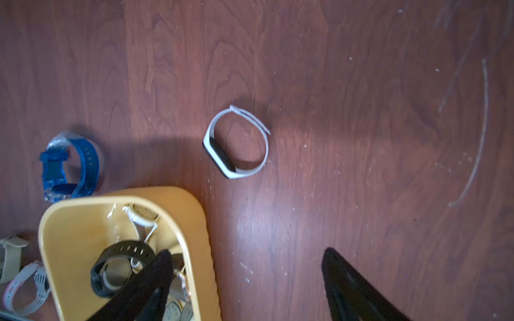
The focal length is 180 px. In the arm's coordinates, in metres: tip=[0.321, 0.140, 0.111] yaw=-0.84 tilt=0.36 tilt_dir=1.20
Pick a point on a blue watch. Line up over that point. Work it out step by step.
Blue watch: at (59, 190)
Spot straight below the gripper: (265, 193)
Gap right in the image ≈ -0.245 m
Gap up in the image ≈ -0.006 m
Image right, in the arm's axes = (cos(yaw), sin(yaw)) = (cos(-0.84), sin(-0.84)) = (0.667, -0.745)
Image up, in the arm's axes = (-sin(yaw), cos(yaw)) = (0.745, 0.667)
Move = gap right · image right + gap up · image up = -0.245 · (0.667, -0.745) + (-0.006) · (0.745, 0.667) = (-0.168, 0.179) m
Goal = tip + move = (0.321, 0.140) + (-0.168, 0.179) = (0.153, 0.319) m
Length of the move = √((-0.168)² + 0.179²) = 0.245 m
Lined up already (within 0.02 m)? 0.245 ≥ 0.02, so no
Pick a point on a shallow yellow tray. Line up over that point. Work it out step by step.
Shallow yellow tray: at (83, 224)
Spot straight below the gripper: (265, 193)
Gap right in the image ≈ -0.213 m
Gap up in the image ≈ -0.043 m
Image right, in the arm's axes = (cos(yaw), sin(yaw)) = (cos(-0.84), sin(-0.84)) = (0.667, -0.745)
Image up, in the arm's axes = (-sin(yaw), cos(yaw)) = (0.745, 0.667)
Move = gap right · image right + gap up · image up = -0.213 · (0.667, -0.745) + (-0.043) · (0.745, 0.667) = (-0.174, 0.130) m
Goal = tip + move = (0.321, 0.140) + (-0.174, 0.130) = (0.147, 0.270) m
Length of the move = √((-0.174)² + 0.130²) = 0.217 m
Lined up already (within 0.02 m)? 0.217 ≥ 0.02, so no
